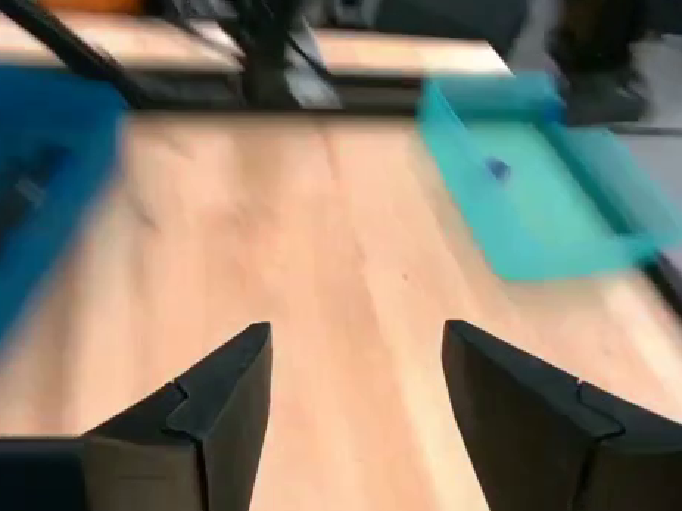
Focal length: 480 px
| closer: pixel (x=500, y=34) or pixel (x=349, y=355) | Pixel (x=349, y=355). |
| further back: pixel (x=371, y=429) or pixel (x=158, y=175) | Pixel (x=158, y=175). |
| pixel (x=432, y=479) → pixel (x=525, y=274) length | 21.5 cm. |
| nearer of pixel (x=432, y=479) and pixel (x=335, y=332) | Pixel (x=432, y=479). |
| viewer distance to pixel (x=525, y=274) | 45.7 cm. |
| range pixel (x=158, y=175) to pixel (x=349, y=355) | 25.1 cm. |
